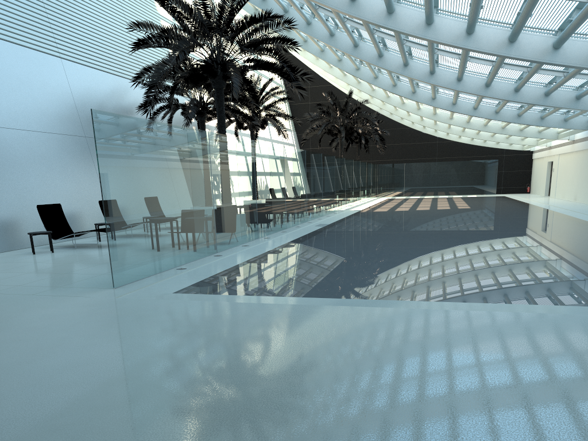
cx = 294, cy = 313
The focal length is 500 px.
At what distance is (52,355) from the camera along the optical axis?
15.9 ft

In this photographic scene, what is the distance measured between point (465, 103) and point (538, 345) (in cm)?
2123

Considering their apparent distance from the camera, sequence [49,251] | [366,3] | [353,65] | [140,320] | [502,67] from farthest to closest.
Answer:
[353,65] > [502,67] > [49,251] > [366,3] > [140,320]

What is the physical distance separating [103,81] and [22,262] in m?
10.3

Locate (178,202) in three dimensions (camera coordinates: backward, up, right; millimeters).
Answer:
(-9704, 2145, -2243)

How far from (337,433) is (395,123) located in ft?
138

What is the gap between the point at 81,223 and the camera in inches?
629

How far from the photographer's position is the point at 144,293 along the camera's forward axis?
762cm

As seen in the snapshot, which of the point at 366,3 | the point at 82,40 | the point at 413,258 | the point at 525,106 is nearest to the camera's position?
the point at 413,258

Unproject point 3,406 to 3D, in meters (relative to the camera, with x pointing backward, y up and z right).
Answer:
(-3.72, -0.69, -2.16)

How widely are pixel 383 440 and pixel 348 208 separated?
82.5 ft

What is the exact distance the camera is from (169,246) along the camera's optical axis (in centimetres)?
945

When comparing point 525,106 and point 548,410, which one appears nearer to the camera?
point 548,410

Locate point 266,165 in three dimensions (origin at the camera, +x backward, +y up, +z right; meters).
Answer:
(-14.59, 4.33, -0.80)

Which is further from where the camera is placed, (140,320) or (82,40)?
(82,40)

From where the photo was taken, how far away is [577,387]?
3.73 metres

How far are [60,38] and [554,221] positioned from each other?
17.6m

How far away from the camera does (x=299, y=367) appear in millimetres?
4311

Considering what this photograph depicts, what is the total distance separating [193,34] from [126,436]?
12349 mm

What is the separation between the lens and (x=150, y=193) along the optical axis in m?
8.75

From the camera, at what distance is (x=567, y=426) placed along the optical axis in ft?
10.3

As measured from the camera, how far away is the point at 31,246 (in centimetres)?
1267

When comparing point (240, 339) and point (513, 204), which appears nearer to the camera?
point (240, 339)
